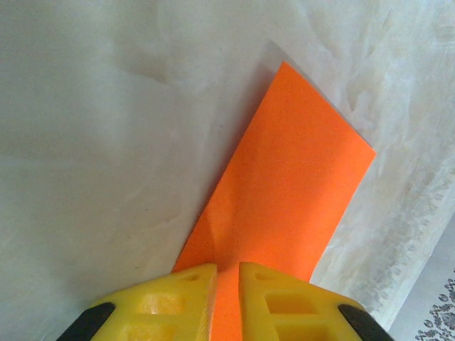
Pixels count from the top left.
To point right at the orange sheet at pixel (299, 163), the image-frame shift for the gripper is up.
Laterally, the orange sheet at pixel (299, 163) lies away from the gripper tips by three centimetres to the right.
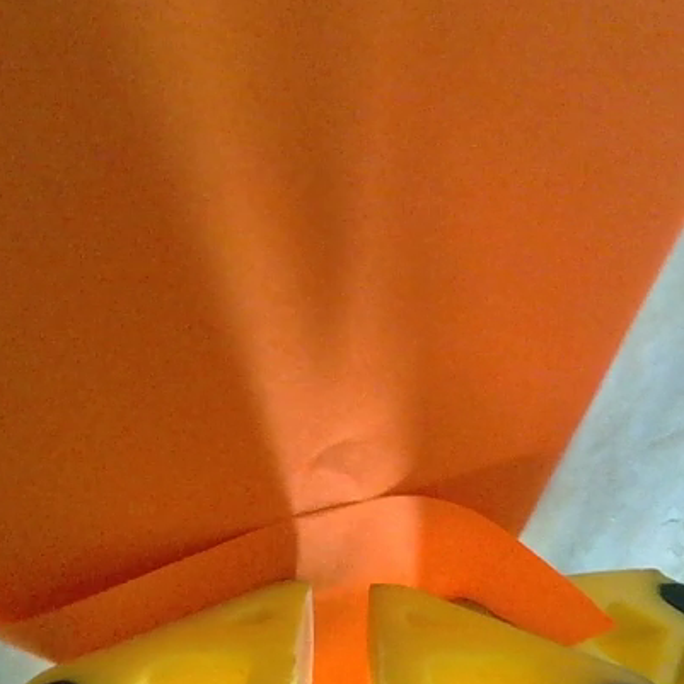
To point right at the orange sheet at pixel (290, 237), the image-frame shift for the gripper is up.
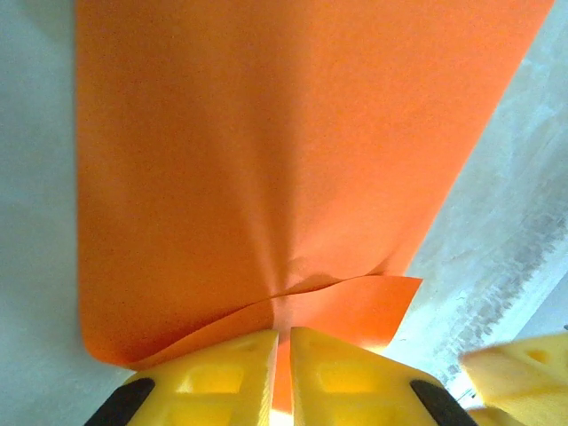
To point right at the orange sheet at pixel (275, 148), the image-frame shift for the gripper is up.
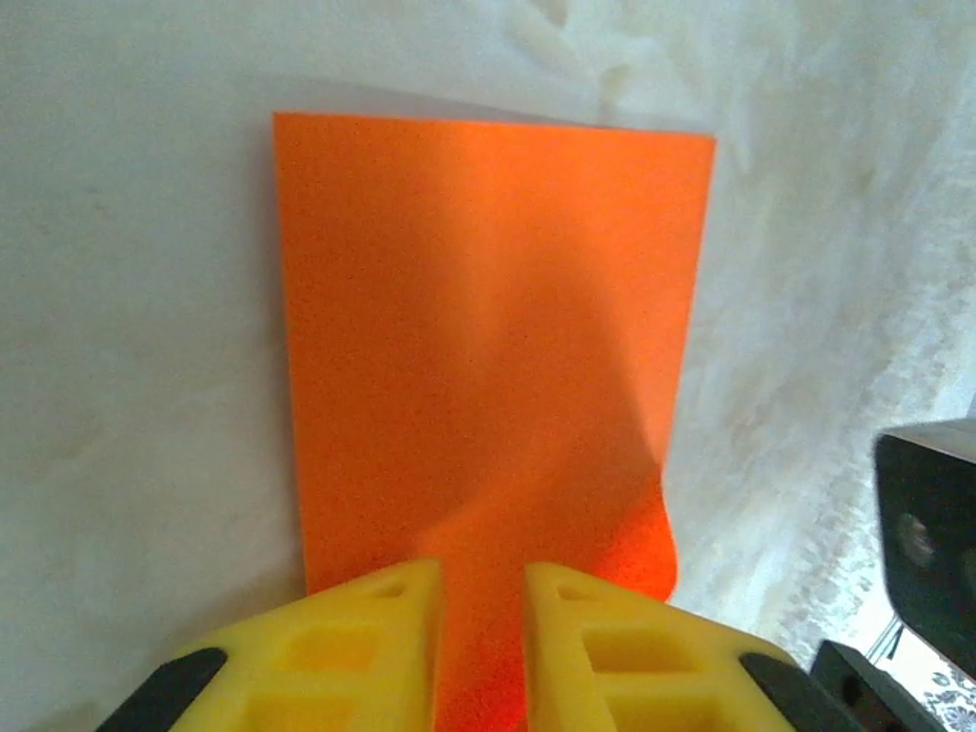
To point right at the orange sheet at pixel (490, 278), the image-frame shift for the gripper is up.
